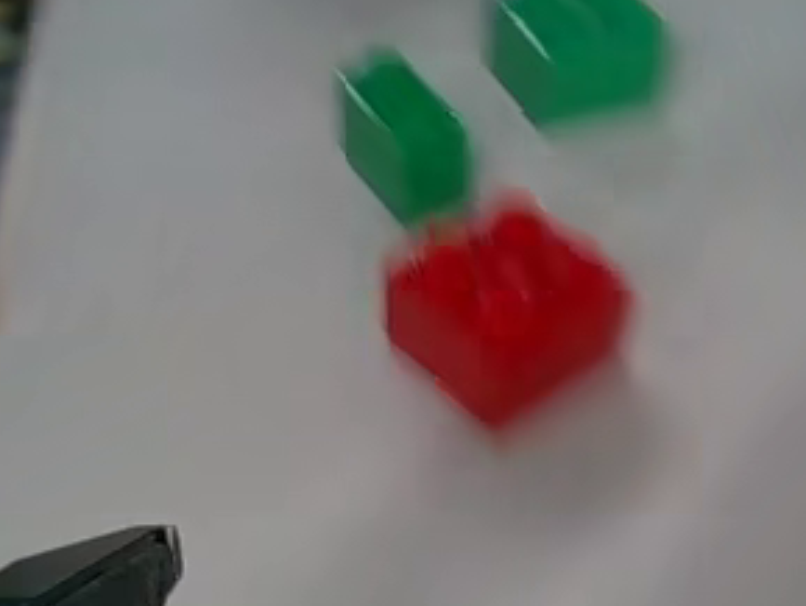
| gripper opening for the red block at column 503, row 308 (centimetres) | 4 |
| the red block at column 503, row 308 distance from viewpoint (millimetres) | 186 |
